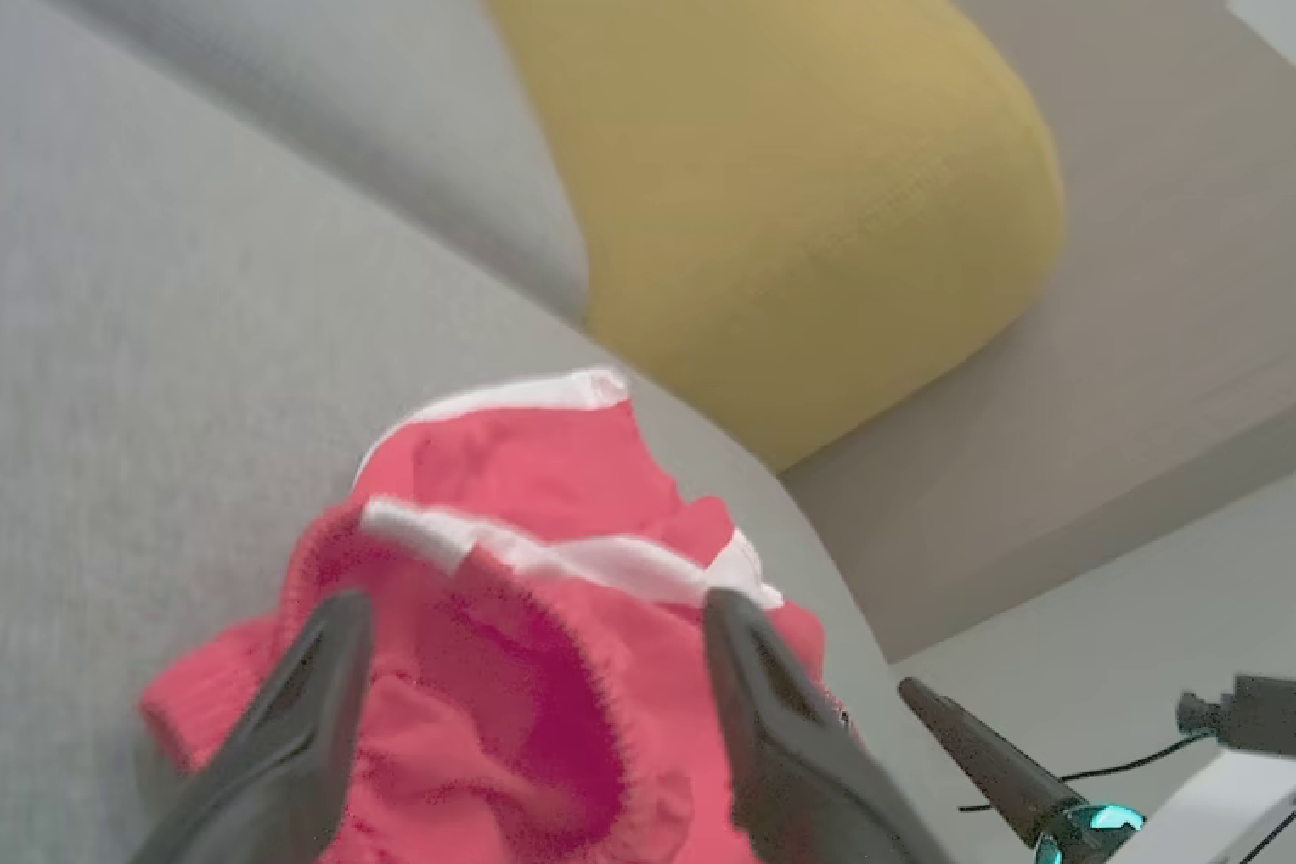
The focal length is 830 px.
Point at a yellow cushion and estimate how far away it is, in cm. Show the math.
Pixel: (799, 143)
Edge pixels: (572, 203), (1001, 61)
Size in pixels = √((1001 - 572)² + (203 - 61)²) = 452 px
Real size ≈ 34.0 cm
Distance = focal length · real size / size in pixels = 830 · 34.0 / 452 = 62.4 cm
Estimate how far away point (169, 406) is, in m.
0.208
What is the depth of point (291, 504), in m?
0.223
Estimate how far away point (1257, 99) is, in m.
0.697
